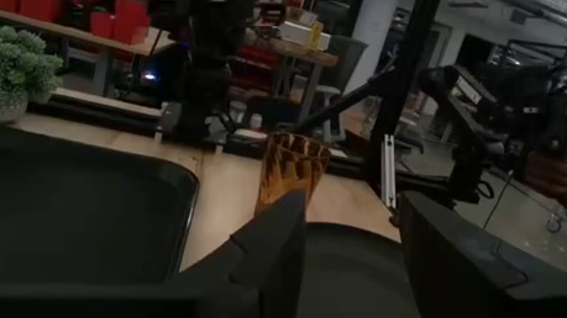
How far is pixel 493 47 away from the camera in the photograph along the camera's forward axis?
5.056 meters

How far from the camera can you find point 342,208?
689 millimetres

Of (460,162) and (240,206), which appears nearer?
(240,206)

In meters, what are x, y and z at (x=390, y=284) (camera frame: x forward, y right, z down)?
(0.475, 0.130, 0.150)

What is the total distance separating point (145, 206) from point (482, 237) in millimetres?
477

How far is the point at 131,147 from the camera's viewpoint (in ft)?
2.267

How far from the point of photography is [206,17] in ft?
1.759

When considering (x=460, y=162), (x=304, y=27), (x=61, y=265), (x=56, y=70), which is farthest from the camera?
(x=304, y=27)

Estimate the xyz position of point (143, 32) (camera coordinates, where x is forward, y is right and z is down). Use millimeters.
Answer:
(2297, -777, -713)

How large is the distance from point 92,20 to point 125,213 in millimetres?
1985

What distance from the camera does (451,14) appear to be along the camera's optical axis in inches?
199.28

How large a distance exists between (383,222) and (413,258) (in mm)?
611

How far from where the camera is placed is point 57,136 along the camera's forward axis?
2.123ft

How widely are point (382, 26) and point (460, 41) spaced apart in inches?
41.94

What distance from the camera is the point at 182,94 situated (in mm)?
726

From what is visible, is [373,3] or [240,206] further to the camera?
[373,3]

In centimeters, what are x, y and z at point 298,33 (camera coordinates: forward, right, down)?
(279.9, 10.9, -88.8)

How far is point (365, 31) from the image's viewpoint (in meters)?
5.377

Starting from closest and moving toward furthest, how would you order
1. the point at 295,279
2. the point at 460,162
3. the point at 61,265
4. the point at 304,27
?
the point at 295,279, the point at 61,265, the point at 460,162, the point at 304,27

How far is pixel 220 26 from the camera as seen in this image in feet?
1.784

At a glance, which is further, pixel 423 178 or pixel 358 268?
pixel 423 178

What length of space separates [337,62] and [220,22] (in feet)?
8.358

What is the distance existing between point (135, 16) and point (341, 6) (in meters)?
3.719
